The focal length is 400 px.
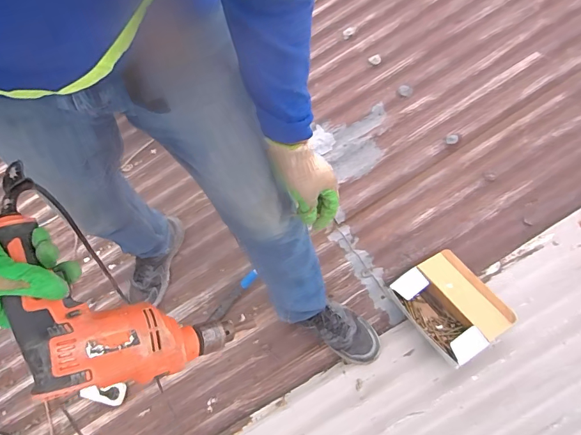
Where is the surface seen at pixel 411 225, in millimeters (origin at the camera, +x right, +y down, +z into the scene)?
(338, 24, 1153)

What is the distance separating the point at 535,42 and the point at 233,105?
1.25 meters

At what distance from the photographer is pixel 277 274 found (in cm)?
80.5

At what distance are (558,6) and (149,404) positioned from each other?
1.77m

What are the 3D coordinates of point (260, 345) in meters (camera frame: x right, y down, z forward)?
(-0.085, 0.351, 1.078)

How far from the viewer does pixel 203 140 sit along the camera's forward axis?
53.2 cm

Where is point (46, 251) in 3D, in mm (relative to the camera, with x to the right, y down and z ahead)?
(-255, 35, 395)

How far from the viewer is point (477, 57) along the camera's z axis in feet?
4.34

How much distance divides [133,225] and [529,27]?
1.38 m

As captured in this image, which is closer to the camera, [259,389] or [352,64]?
[259,389]

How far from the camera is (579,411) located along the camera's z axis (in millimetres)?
912

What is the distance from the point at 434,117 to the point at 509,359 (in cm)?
70.8

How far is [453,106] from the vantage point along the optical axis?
1277mm

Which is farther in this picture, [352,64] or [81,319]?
[352,64]

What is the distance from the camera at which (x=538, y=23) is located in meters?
1.34

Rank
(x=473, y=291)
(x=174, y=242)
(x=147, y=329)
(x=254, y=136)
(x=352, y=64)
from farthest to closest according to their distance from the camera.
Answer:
(x=352, y=64) → (x=174, y=242) → (x=473, y=291) → (x=254, y=136) → (x=147, y=329)

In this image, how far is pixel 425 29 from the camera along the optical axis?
141.7 centimetres

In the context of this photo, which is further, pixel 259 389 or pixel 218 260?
pixel 218 260

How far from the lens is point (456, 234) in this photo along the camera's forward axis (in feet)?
3.75

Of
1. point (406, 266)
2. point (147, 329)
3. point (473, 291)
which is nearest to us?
point (147, 329)

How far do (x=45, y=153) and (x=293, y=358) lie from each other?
0.78m

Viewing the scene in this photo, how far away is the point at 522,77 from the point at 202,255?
113.2 centimetres

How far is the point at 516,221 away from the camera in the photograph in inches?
42.43
